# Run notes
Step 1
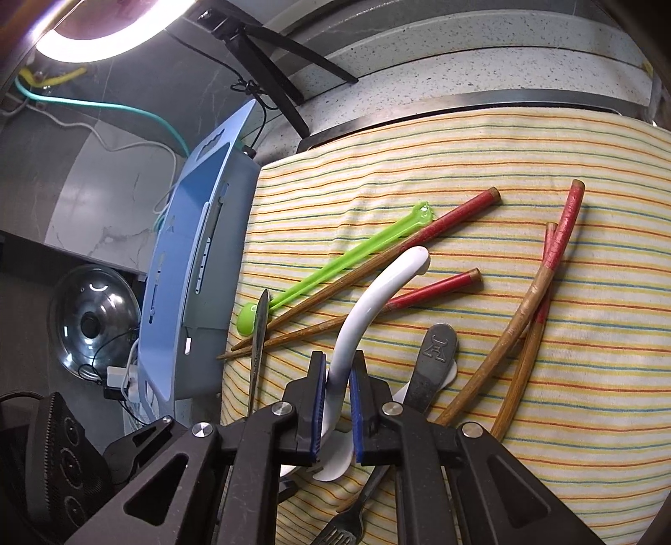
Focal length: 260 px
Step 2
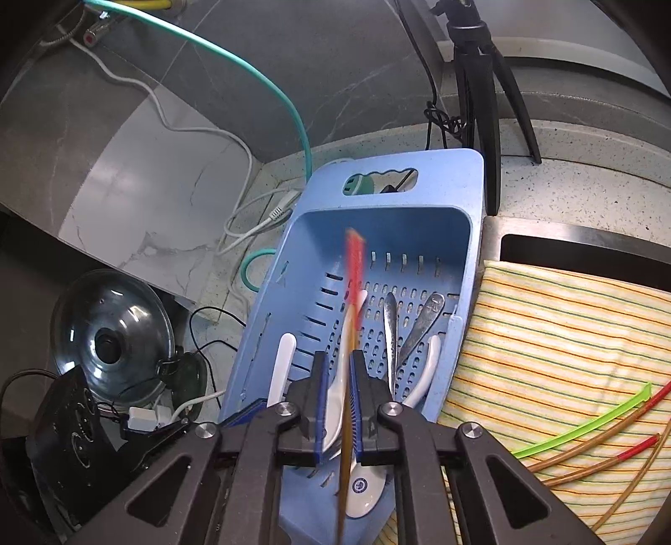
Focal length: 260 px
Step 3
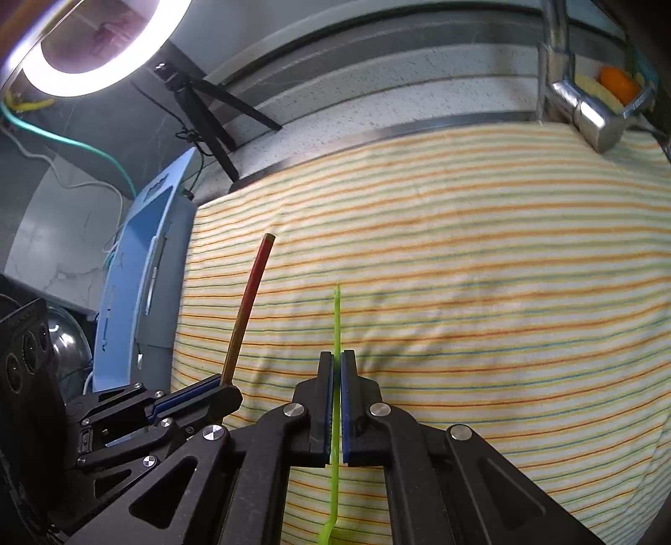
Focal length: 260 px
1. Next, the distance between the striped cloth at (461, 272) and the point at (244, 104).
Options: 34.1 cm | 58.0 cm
34.1 cm
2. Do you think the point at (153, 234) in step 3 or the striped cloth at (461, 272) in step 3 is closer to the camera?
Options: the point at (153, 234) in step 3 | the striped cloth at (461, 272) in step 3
the striped cloth at (461, 272) in step 3
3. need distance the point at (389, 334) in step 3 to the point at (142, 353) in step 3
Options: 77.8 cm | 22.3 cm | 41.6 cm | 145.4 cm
22.3 cm
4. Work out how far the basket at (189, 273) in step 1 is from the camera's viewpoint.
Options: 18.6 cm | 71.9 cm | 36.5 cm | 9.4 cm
18.6 cm
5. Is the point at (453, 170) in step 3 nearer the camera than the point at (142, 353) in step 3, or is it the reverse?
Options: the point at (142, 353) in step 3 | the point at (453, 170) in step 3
the point at (453, 170) in step 3
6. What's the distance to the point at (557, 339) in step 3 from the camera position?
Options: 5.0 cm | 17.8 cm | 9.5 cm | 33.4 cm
9.5 cm
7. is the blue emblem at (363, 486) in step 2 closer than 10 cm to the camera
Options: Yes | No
No
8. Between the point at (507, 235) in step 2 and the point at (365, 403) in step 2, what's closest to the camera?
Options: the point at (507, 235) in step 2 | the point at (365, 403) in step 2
the point at (365, 403) in step 2
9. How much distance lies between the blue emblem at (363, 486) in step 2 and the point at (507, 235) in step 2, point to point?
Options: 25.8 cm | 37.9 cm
25.8 cm
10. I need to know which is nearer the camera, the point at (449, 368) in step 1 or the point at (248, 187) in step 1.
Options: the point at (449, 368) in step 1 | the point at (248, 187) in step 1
the point at (449, 368) in step 1
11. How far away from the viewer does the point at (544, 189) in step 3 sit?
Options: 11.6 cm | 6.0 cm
11.6 cm
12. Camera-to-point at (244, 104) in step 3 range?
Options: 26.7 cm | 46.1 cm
26.7 cm
